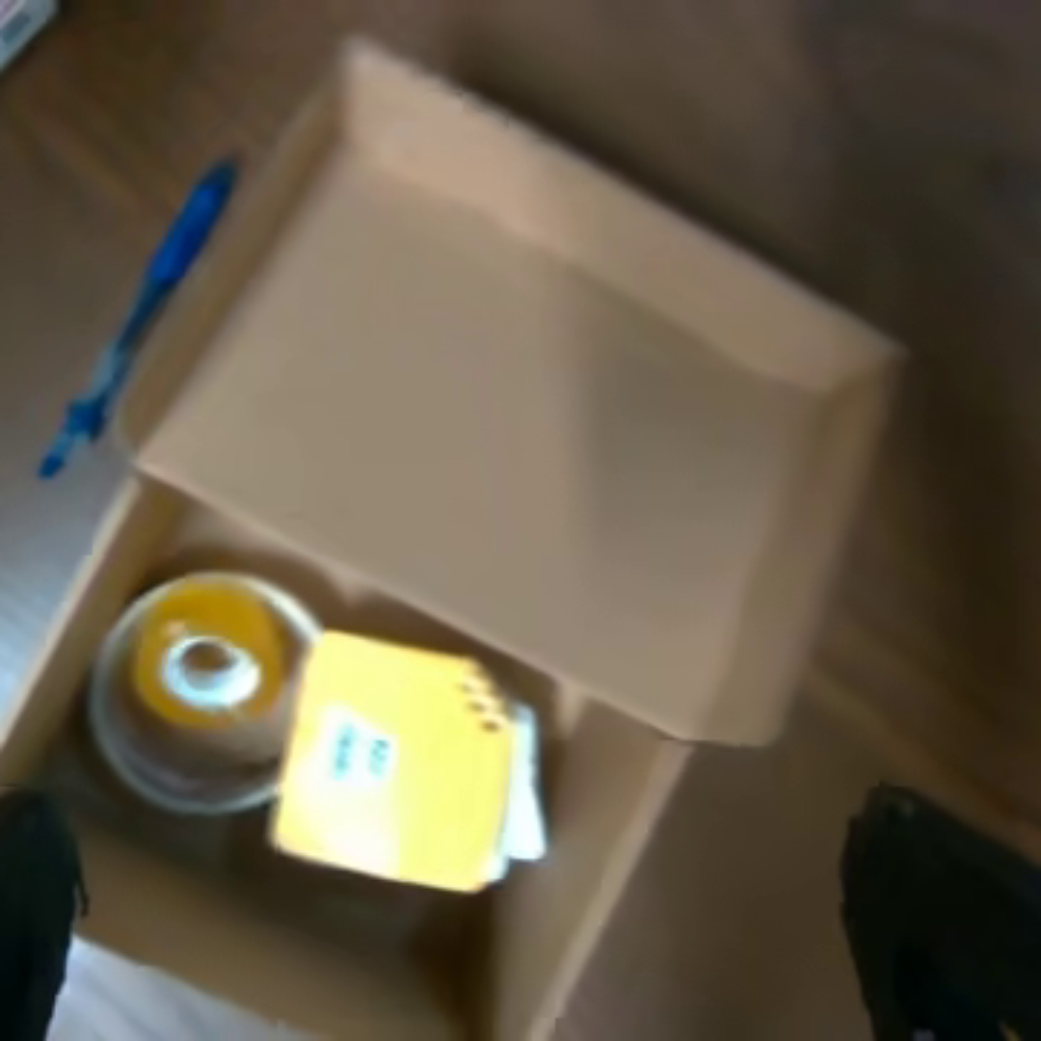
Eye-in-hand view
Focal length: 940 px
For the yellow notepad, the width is 78 mm.
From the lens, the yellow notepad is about 332 mm away.
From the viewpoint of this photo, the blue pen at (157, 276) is 367 mm away.
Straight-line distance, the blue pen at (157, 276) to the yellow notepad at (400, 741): 202 mm.
